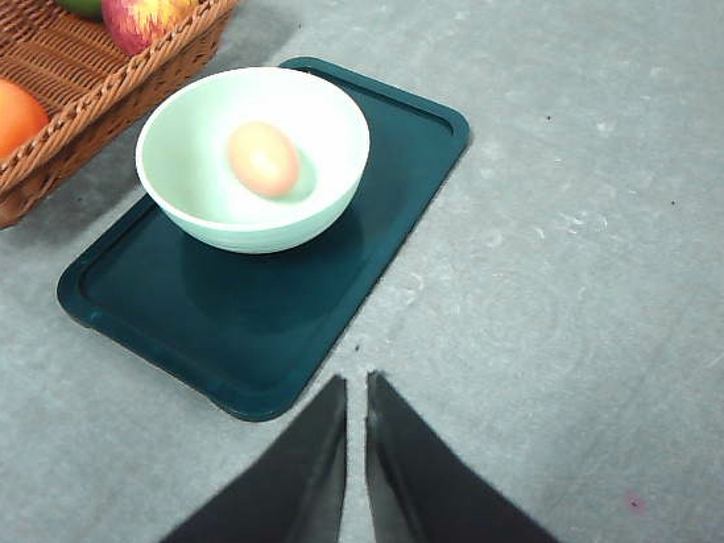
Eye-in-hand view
Query: Would a sleeve tailored to the egg near (263,157) be too loose on the bowl near (183,170)?
Result: no
Query: Would the left arm have the shorter reach to the bowl near (183,170), if arms stood at the photo's left and right edges?
Result: yes
Query: Should the robot plan a narrower path for the bowl near (183,170) than for the egg near (263,157)?
Result: no
